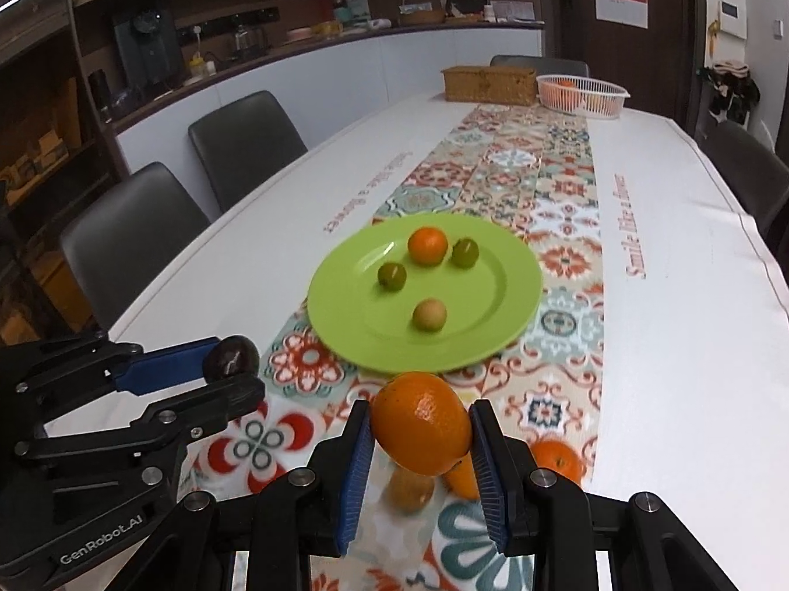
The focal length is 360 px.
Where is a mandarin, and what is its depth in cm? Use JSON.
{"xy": [421, 423], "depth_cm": 10.5}
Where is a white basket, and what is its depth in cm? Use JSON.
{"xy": [569, 94], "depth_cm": 71.7}
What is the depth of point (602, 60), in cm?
159.6
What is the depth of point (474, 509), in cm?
20.2
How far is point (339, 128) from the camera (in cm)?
149.8
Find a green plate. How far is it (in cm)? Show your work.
Pixel: (362, 320)
Opposite edges: (308, 297), (541, 288)
Apparent size = √((541 - 308)² + (297 - 288)²) = 233 px
Physical size ≈ 21.5 cm
Distance from the camera = focal length · physical size / apparent size = 360 · 21.5 / 233 = 33.2 cm
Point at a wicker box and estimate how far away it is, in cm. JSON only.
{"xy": [466, 84], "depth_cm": 85.4}
